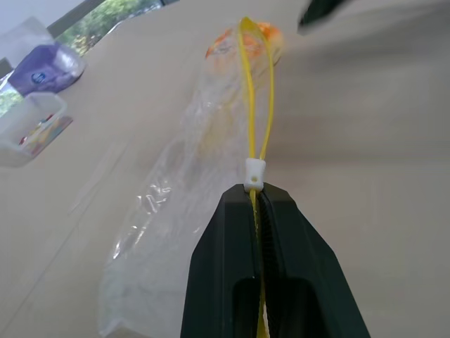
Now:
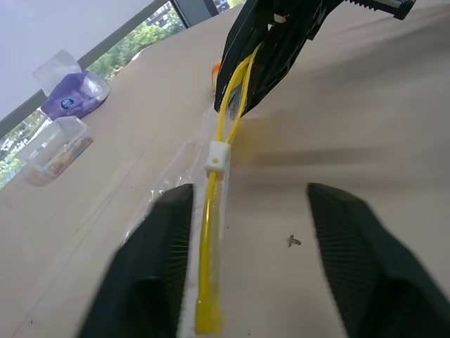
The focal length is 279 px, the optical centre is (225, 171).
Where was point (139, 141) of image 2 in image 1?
[128, 122]
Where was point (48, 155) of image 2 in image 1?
[22, 134]
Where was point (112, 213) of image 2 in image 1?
[108, 197]
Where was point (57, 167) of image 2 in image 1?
[34, 147]
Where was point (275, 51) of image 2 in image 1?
moved
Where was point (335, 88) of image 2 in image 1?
[331, 80]
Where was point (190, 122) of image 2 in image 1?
[184, 105]
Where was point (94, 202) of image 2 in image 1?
[85, 185]
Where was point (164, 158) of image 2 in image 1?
[159, 141]
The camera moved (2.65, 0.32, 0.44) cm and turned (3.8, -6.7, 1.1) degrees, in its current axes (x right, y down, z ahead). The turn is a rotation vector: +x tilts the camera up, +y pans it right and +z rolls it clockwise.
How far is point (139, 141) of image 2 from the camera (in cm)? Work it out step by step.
In image 1: (128, 122)
Lens distortion: small
Corrected for the turn = (128, 122) rotated by (-3.8, 6.7, -1.1) degrees = (163, 144)
Parallax in x = 163 - 139 = 24 px
Pixels from centre = 163 - 225 = -62 px
Depth = (focal length × move right - pixels from centre × move ahead) / parallax = (279 × 2.65 - (-62) × 0.44) / 24 = (739.35 - (-27.28)) / 24 = 766.63 / 24 = 31.9 cm
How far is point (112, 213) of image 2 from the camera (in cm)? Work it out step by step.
In image 1: (108, 197)
Lens distortion: small
Corrected for the turn = (108, 197) rotated by (-3.8, 6.7, -1.1) degrees = (145, 216)
Parallax in x = 145 - 112 = 33 px
Pixels from centre = 145 - 225 = -80 px
Depth = (focal length × move right - pixels from centre × move ahead) / parallax = (279 × 2.65 - (-80) × 0.44) / 33 = (739.35 - (-35.2)) / 33 = 774.55 / 33 = 23.5 cm
